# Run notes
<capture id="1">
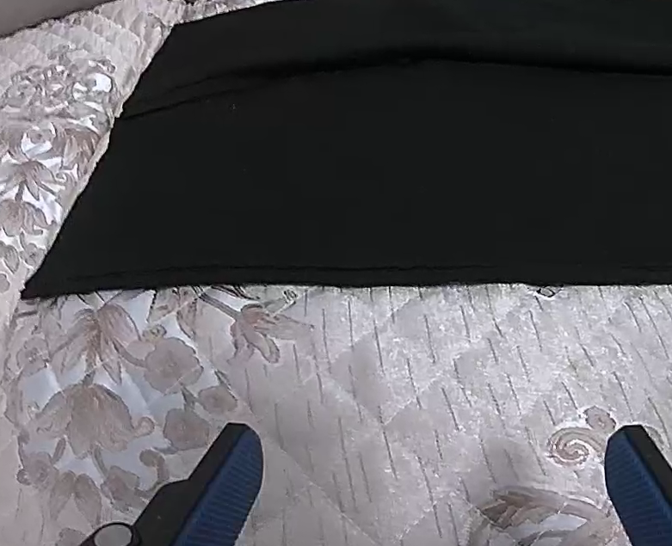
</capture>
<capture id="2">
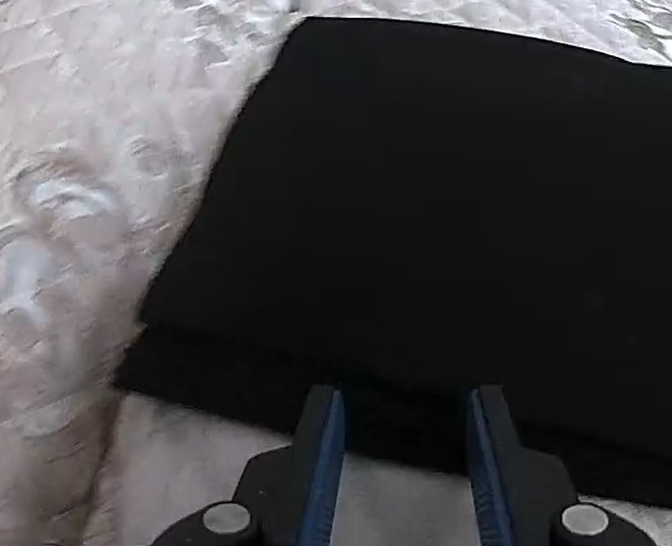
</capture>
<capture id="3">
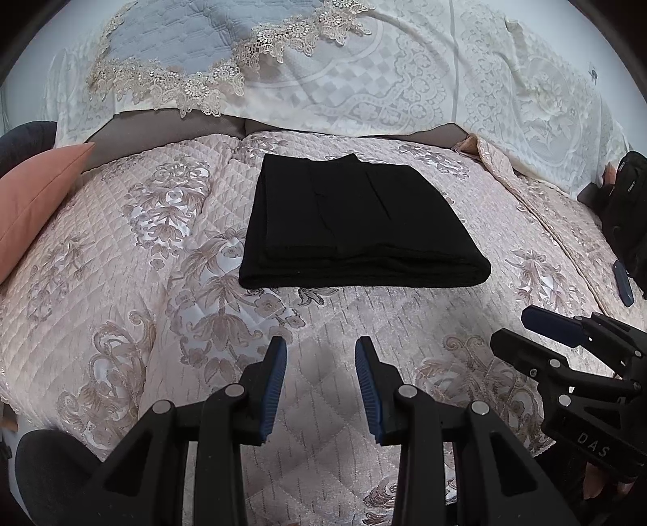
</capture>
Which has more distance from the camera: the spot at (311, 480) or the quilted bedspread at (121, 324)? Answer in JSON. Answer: {"estimate": "quilted bedspread at (121, 324)"}
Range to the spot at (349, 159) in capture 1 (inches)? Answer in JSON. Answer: {"estimate_in": 10.0}
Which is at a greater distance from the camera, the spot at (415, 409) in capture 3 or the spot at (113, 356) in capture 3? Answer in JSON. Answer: {"estimate": "spot at (113, 356) in capture 3"}
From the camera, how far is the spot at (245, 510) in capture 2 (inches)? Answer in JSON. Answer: {"estimate_in": 3.2}
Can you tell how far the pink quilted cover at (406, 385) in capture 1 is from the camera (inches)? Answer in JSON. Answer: {"estimate_in": 6.9}
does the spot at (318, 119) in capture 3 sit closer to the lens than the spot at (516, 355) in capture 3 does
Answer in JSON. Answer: {"estimate": false}
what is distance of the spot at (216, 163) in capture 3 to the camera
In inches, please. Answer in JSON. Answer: {"estimate_in": 16.2}
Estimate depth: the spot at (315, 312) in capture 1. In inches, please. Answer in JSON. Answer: {"estimate_in": 7.8}
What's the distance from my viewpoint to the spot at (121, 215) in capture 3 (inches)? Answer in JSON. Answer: {"estimate_in": 12.2}
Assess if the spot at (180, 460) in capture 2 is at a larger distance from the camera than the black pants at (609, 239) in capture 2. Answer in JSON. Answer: {"estimate": false}
